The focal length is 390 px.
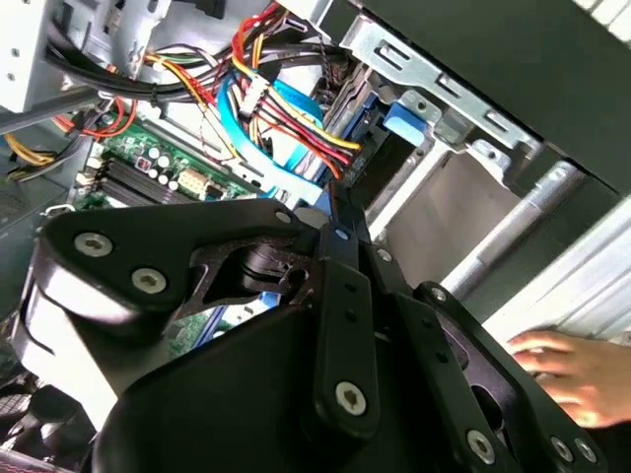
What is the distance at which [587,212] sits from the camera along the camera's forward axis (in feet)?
0.50

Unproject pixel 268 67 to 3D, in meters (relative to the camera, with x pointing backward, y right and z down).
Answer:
(-0.228, -0.027, -0.098)

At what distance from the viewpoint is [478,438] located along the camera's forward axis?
0.220 ft

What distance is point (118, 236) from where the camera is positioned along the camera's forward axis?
7.7 centimetres

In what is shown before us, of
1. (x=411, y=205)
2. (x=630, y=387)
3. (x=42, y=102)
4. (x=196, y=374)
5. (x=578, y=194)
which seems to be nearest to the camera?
(x=196, y=374)

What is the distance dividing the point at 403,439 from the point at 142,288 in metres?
0.06

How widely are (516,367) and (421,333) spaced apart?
0.104 ft

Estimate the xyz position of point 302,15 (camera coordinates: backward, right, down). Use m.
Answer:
(-0.130, -0.004, -0.074)

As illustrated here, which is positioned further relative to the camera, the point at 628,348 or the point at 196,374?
the point at 628,348

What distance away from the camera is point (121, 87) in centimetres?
24.2

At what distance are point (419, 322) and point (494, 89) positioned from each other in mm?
89

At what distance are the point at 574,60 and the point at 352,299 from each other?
0.11 m

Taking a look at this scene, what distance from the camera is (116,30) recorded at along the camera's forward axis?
9.29 inches

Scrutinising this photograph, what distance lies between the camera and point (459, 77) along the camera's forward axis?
0.443 feet

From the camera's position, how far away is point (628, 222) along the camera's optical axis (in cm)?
33.8

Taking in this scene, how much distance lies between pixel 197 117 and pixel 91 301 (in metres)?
0.27

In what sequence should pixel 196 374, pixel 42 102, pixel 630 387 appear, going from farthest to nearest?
pixel 630 387 → pixel 42 102 → pixel 196 374

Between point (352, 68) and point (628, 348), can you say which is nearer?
point (352, 68)

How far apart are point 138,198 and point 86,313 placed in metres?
0.29

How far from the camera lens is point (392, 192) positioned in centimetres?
17.5

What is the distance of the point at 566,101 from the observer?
13.3cm

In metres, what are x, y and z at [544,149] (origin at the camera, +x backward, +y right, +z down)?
(-0.145, 0.087, -0.032)

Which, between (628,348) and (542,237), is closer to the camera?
(542,237)
